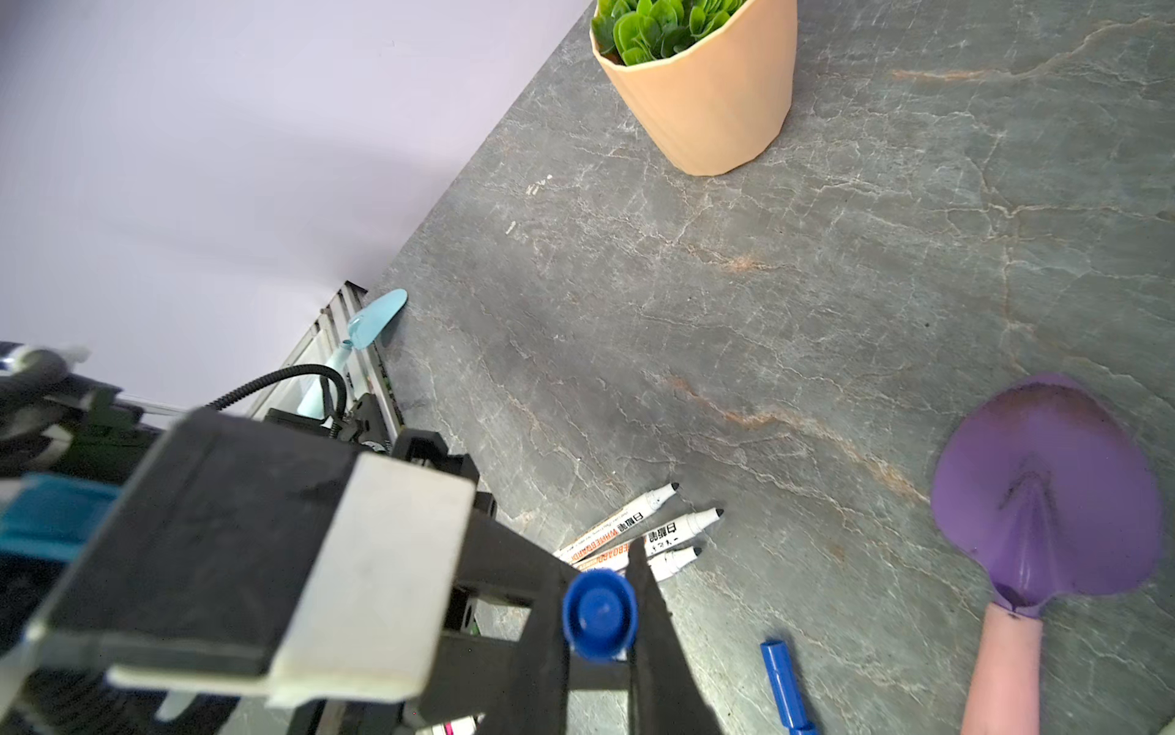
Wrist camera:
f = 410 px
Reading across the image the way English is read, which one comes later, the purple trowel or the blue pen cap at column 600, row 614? the purple trowel
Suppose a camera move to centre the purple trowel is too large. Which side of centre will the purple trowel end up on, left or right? left
